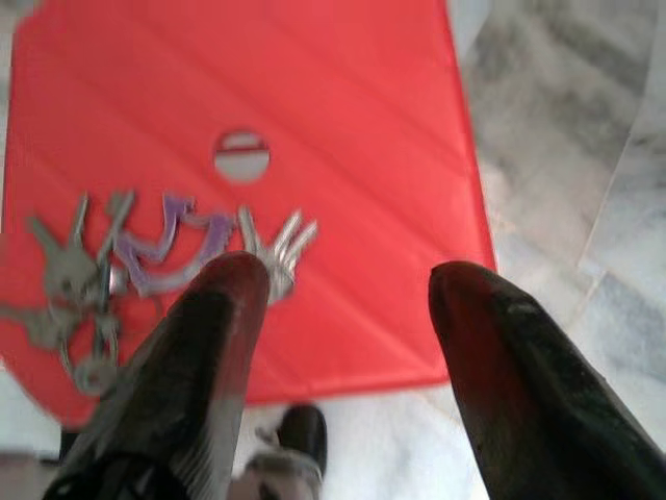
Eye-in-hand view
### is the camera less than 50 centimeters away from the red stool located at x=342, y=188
Yes

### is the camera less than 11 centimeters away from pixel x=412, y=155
No

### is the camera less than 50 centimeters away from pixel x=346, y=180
Yes

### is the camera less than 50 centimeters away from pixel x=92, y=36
Yes

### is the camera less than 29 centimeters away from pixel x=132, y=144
Yes

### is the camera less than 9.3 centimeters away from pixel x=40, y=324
No

